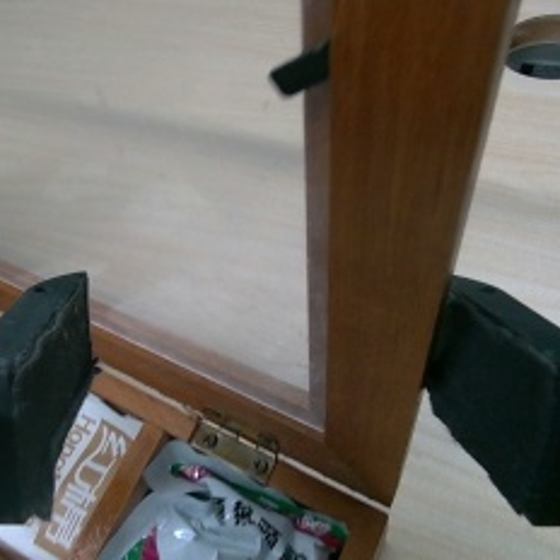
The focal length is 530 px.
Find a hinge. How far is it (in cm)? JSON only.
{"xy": [225, 440], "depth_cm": 14.6}
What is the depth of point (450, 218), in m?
0.059
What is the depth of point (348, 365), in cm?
8.6
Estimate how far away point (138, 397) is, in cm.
16.0
